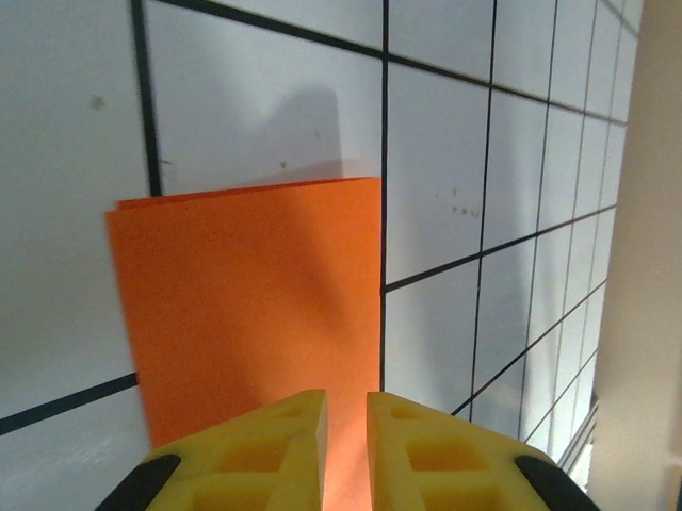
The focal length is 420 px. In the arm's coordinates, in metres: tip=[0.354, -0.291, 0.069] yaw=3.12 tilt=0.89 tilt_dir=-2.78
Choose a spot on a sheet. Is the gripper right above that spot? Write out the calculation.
Sheet: at (250, 310)
Going straight down, the gripper lands at: (216, 351)
Offset right in the image ≈ 0.012 m
Offset up in the image ≈ 0.011 m
Image right, in the arm's axes = (cos(yaw), sin(yaw)) = (cos(3.12), sin(3.12)) = (-1.000, 0.022)
Image up, in the arm's axes = (-sin(yaw), cos(yaw)) = (-0.022, -1.000)
Move = offset right × image right + offset up × image up = 0.012 × (-1.000, 0.022) + 0.011 × (-0.022, -1.000) = (-0.012, -0.011) m
Goal = tip + move = (0.354, -0.291) + (-0.012, -0.011) = (0.342, -0.302) m
Length of the move = √((-0.012)² + (-0.011)²) = 0.016 m
Lined up (within 0.02 m)? 0.016 < 0.02, so yes
